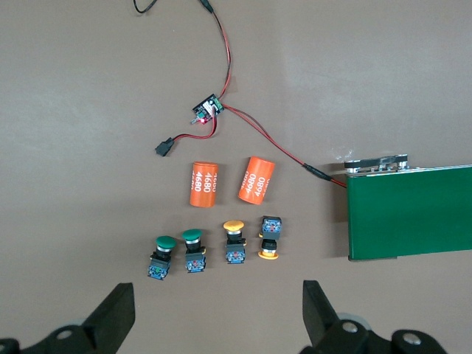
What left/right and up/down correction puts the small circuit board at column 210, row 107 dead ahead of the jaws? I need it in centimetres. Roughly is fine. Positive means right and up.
-4, +16
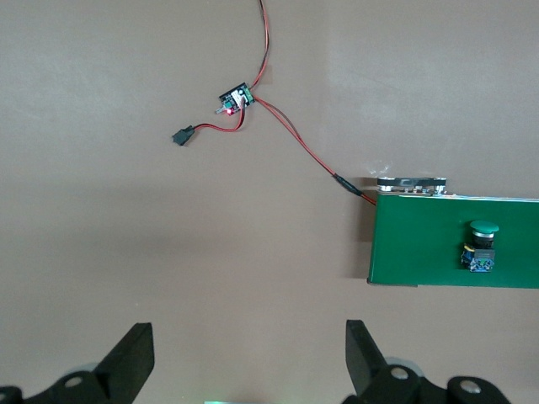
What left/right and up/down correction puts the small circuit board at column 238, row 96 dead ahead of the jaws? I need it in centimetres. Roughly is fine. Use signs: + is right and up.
-4, +21
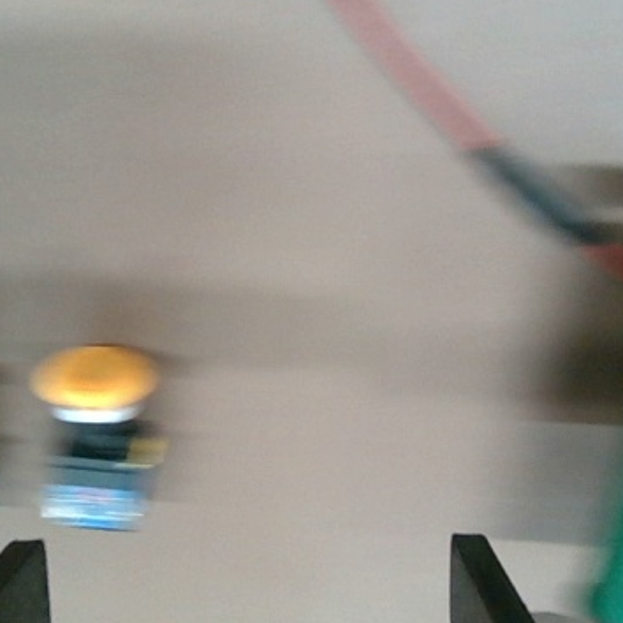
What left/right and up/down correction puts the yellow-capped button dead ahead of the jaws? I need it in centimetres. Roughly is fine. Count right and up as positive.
-7, +2
